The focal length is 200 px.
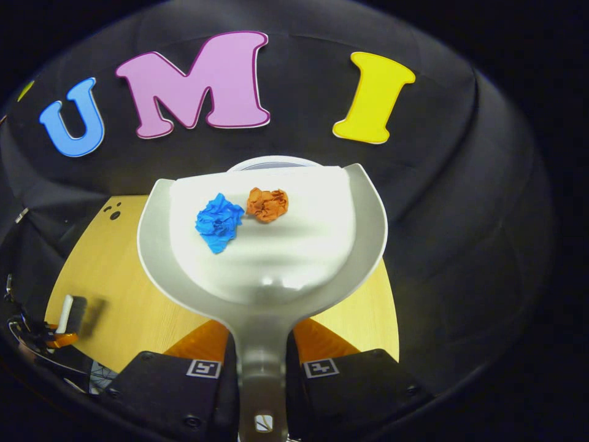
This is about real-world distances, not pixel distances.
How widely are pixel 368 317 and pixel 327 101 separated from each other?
529 millimetres

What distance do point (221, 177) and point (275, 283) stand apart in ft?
0.411

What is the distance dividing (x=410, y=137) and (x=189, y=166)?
2.081ft

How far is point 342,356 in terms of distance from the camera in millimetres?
69

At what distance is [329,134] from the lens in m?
0.431

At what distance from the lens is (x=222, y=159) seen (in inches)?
19.17

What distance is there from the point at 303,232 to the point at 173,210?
13.0cm

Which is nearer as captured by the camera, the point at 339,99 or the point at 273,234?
the point at 273,234

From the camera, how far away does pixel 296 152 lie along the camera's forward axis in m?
0.481

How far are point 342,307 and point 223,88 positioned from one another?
0.582 metres

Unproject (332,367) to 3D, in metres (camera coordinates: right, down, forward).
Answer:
(0.020, 0.070, 0.061)

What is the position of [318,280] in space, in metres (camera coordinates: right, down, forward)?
(0.020, 0.053, 0.149)

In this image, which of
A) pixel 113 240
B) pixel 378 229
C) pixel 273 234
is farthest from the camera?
pixel 113 240

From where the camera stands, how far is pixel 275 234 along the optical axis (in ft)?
0.550

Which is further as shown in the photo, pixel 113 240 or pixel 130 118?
pixel 113 240

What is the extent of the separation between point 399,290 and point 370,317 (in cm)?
22.4

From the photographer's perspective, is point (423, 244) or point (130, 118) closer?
point (130, 118)

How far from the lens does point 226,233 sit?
0.164m

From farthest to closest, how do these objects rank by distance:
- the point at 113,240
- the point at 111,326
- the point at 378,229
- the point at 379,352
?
the point at 113,240 → the point at 111,326 → the point at 378,229 → the point at 379,352

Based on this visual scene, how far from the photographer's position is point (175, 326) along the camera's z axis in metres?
0.295

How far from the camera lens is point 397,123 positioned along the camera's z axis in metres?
0.386

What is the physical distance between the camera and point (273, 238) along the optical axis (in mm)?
166

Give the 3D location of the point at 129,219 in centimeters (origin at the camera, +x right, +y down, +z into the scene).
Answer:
(-54.5, -1.0, 48.4)
